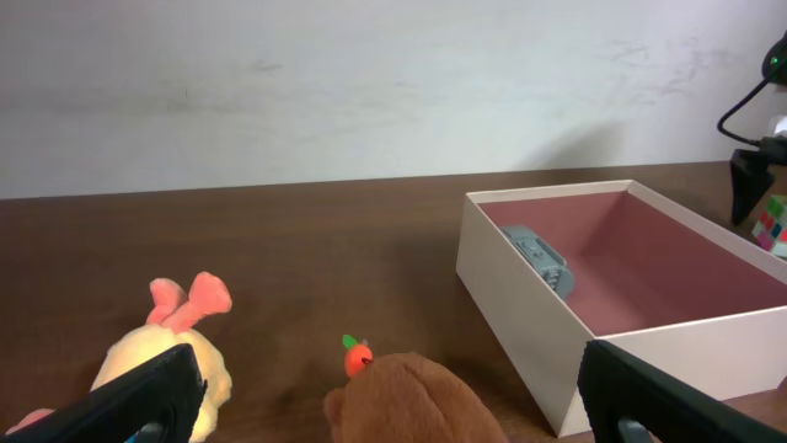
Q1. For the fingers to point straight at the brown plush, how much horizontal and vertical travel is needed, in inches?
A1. 0 right, 3 down

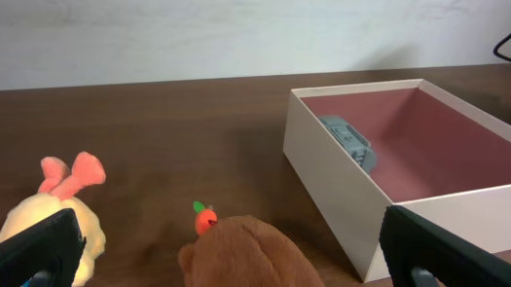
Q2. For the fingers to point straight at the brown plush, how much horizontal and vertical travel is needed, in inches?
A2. 0 right, 3 down

